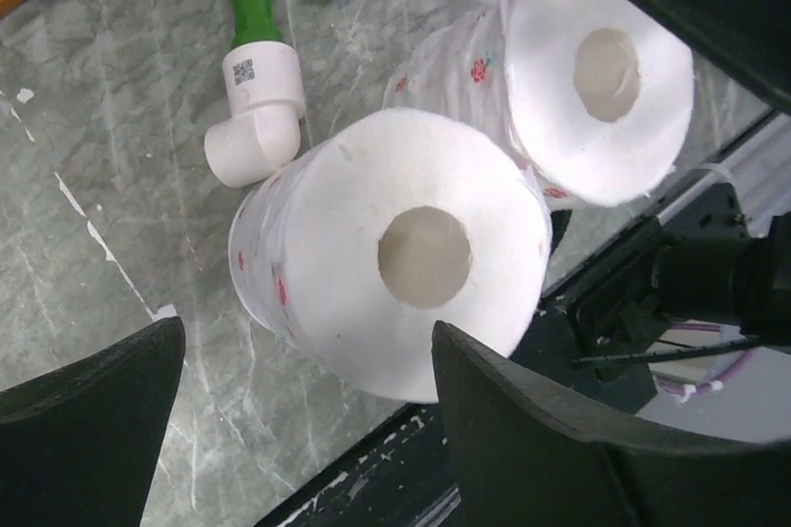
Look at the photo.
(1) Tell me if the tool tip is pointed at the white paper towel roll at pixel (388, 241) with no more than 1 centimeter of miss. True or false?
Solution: False.
